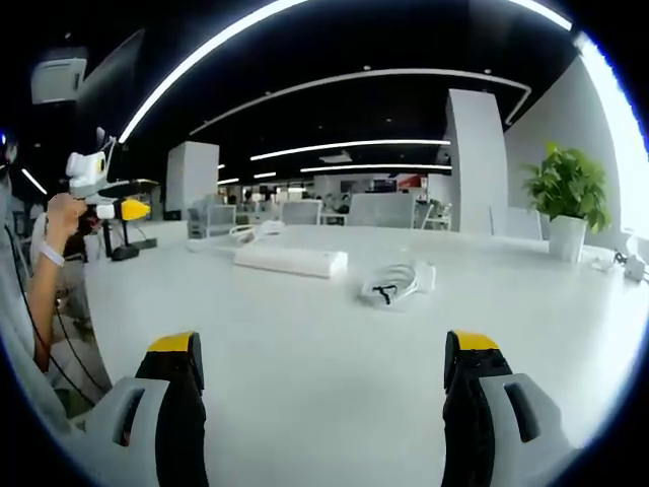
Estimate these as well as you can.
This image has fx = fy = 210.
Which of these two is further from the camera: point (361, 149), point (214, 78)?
point (361, 149)
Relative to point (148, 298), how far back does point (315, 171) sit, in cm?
461
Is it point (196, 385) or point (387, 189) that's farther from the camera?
point (387, 189)
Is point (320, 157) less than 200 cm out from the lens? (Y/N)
N
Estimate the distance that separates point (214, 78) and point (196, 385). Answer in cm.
349
